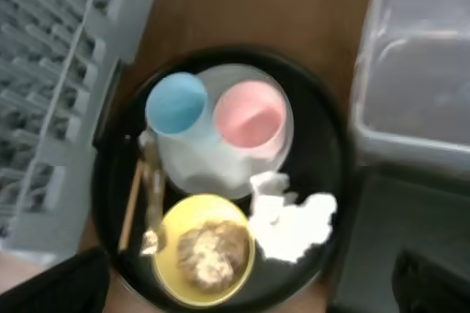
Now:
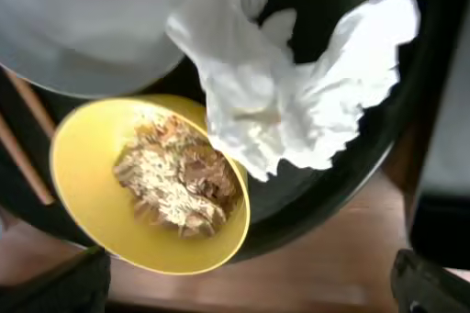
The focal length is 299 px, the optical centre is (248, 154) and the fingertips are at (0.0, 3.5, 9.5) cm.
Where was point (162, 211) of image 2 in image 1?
[198, 266]
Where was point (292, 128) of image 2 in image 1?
[284, 230]
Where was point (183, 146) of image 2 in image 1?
[226, 235]
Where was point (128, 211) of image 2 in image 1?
[175, 264]
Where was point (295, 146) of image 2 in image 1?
[283, 240]
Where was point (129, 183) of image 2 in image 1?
[184, 249]
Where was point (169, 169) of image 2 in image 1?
[213, 244]
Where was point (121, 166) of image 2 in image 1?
[184, 238]
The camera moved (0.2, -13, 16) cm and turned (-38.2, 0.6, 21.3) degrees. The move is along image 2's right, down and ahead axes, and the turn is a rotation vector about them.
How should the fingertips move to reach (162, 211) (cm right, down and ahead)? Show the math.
In image 1: (198, 266)
Lens distortion: small
Without the rotation = (198, 266) rotated by (38.2, -0.6, -21.3) degrees = (202, 75)
Disparity in y = 75 − 211 = -136 px
Pixels from centre = 75 − 154 = -79 px
Depth = (focal length × move down − pixels from centre × move ahead) ÷ disparity = (299 × (-13) − (-79) × 16) ÷ (-136) = (-3887 − (-1264)) ÷ (-136) = -2623 ÷ (-136) = 19.3 cm
Right of the camera = (x − centre x) × depth ÷ focal length = (162 − 248) × 19.3 ÷ 299 = -5.6 cm
Down from the camera = (y − centre y) × depth ÷ focal length = (211 − 154) × 19.3 ÷ 299 = 3.7 cm
From the fingertips = (right, down, depth) − fingertips = (-5.6, 3.7, 19.3) − (0.0, 3.5, 9.5) = (-5.6, 0.2, 9.8) cm
Between the fingers? no
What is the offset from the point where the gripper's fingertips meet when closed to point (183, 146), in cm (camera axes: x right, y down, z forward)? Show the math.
In image 1: (226, 235)
Lens distortion: small
Without the rotation = (226, 235) rotated by (38.2, -0.6, -21.3) degrees = (215, 35)
Disparity in y = 35 − 146 = -111 px
Pixels from centre = 35 − 154 = -119 px
Depth = (focal length × move down − pixels from centre × move ahead) ÷ disparity = (299 × (-13) − (-119) × 16) ÷ (-111) = (-3887 − (-1904)) ÷ (-111) = -1983 ÷ (-111) = 17.9 cm
Right of the camera = (x − centre x) × depth ÷ focal length = (183 − 248) × 17.9 ÷ 299 = -3.9 cm
Down from the camera = (y − centre y) × depth ÷ focal length = (146 − 154) × 17.9 ÷ 299 = -0.5 cm
From the fingertips = (right, down, depth) − fingertips = (-3.9, -0.5, 17.9) − (0.0, 3.5, 9.5) = (-3.9, -4.0, 8.4) cm
Between the fingers? no
